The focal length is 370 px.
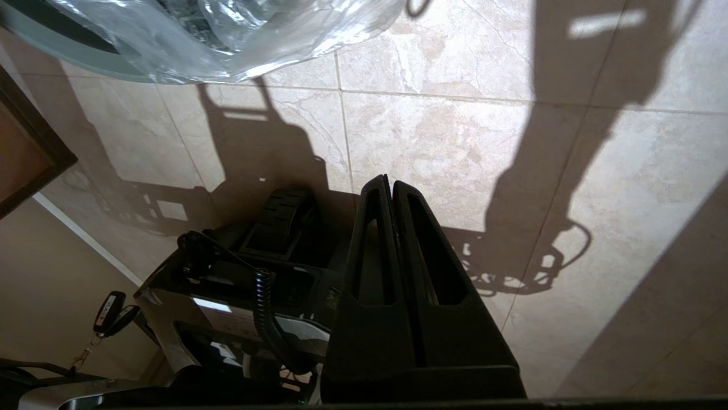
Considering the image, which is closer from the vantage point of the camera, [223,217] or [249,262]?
[249,262]

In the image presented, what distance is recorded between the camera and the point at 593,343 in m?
0.748

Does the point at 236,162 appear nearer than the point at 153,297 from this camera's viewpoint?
No

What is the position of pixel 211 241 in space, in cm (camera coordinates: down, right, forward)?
(4.7, -20.8, 50.0)

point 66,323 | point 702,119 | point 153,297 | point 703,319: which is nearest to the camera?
point 702,119

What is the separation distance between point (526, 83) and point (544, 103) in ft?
0.116

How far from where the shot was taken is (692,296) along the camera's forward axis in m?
0.590

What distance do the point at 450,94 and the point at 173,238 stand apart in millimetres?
751

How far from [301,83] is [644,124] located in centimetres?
42.4

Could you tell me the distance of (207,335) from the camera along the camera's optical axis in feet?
1.900

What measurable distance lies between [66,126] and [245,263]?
0.504 m

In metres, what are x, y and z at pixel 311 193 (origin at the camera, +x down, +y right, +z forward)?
(-0.024, -0.094, 0.648)

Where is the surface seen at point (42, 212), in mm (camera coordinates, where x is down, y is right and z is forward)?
(14, -802, 909)

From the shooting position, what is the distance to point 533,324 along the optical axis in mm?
757

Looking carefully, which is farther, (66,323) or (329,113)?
(66,323)

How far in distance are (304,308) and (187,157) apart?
0.396 metres

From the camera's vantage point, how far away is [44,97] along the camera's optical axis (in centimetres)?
65.5

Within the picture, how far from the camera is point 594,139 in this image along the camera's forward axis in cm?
45.0

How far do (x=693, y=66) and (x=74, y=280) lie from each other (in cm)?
130.1

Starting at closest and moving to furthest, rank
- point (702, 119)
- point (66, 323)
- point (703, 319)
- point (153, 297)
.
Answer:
point (702, 119) < point (153, 297) < point (703, 319) < point (66, 323)

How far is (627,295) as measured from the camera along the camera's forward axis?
626 mm

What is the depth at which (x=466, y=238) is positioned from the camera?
2.062 ft

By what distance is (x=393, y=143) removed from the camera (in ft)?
1.742
